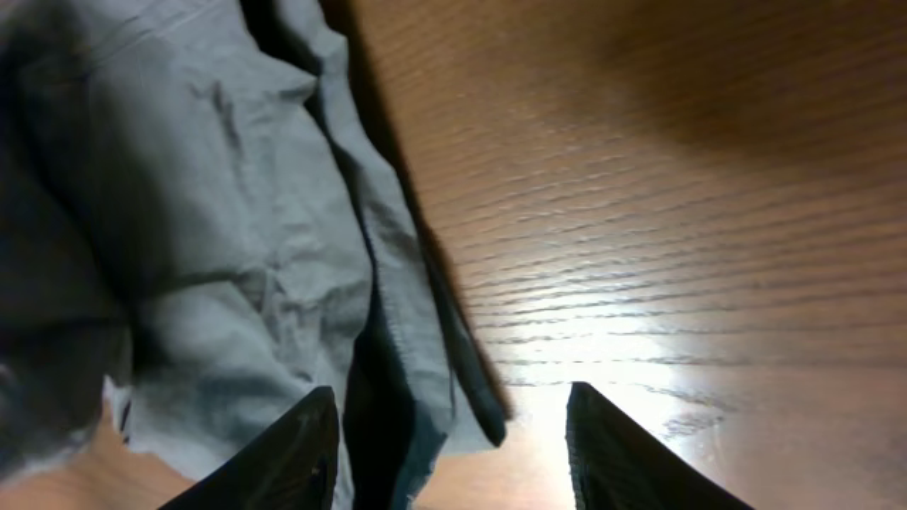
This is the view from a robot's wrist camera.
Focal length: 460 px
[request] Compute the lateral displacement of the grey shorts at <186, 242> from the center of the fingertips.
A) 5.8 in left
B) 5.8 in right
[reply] A
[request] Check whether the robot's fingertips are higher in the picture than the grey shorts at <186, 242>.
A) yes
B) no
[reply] B
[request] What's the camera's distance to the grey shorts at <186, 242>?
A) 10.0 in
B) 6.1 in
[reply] A
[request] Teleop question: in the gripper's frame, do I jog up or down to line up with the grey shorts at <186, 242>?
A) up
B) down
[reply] B
